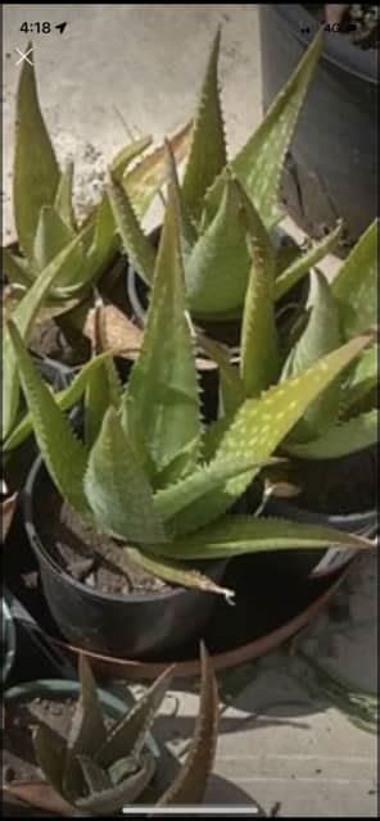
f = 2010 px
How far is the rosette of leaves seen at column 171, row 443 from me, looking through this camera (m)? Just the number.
1.476
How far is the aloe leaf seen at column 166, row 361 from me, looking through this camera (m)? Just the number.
1.437
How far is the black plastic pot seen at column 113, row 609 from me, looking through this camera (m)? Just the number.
1.547
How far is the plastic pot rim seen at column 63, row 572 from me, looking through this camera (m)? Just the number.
1.540
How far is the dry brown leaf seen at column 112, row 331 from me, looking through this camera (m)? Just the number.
1.679
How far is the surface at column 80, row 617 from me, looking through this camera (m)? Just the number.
1.585
